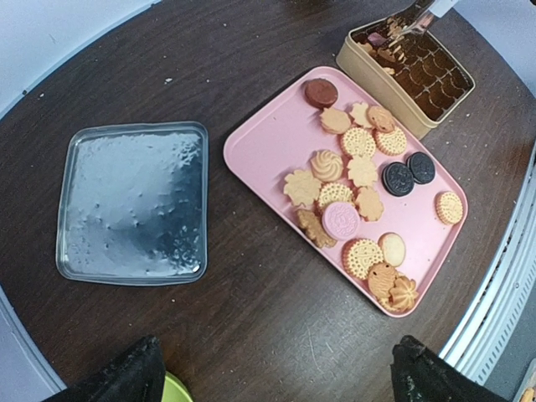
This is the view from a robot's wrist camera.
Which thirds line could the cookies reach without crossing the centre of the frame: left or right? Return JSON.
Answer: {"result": "right"}
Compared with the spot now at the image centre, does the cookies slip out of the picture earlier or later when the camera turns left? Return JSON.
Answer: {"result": "earlier"}
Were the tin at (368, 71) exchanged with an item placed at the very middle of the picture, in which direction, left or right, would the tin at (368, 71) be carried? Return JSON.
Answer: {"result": "left"}
